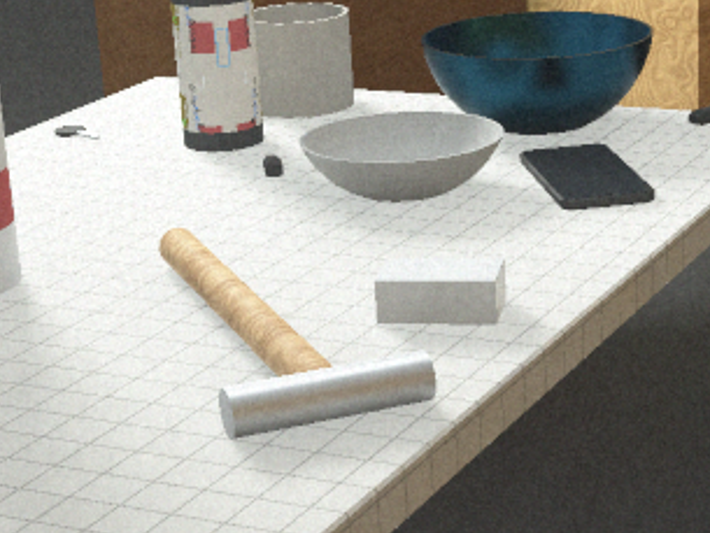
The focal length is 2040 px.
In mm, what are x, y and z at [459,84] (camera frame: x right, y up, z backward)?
(80, 139, -1565)

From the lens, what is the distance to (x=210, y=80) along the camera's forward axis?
5.194 ft

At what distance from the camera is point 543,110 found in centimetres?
155.1

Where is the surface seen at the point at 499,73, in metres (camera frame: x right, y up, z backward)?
(0.108, 0.145, -1.534)

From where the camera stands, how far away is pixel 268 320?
1.137m

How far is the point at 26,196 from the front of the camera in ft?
4.951

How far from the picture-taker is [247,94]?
1.596 metres

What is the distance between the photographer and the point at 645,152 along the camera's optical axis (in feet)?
4.999

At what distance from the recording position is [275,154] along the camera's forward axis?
154.7cm

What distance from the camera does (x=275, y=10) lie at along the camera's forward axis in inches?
68.72

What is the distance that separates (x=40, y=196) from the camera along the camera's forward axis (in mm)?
1507

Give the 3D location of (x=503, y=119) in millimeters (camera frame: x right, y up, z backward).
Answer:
(115, 113, -1571)
